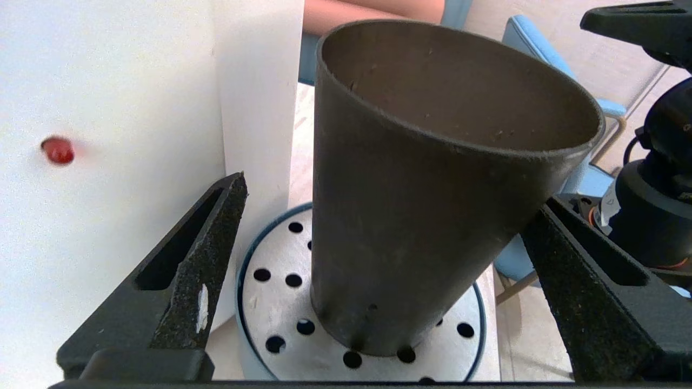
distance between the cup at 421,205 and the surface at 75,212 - 91 millimetres
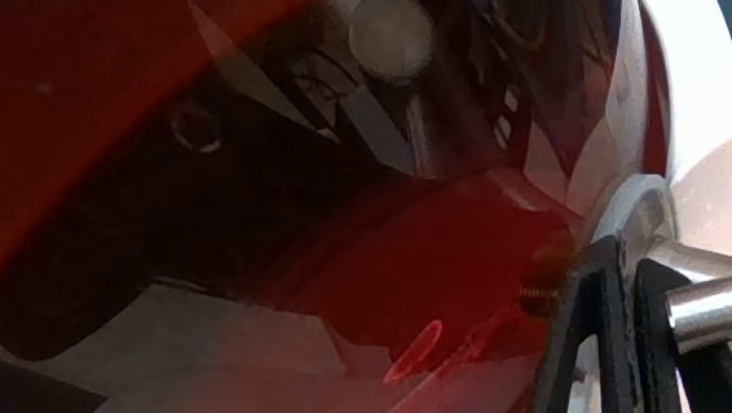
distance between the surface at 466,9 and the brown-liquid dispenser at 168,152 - 38 millimetres
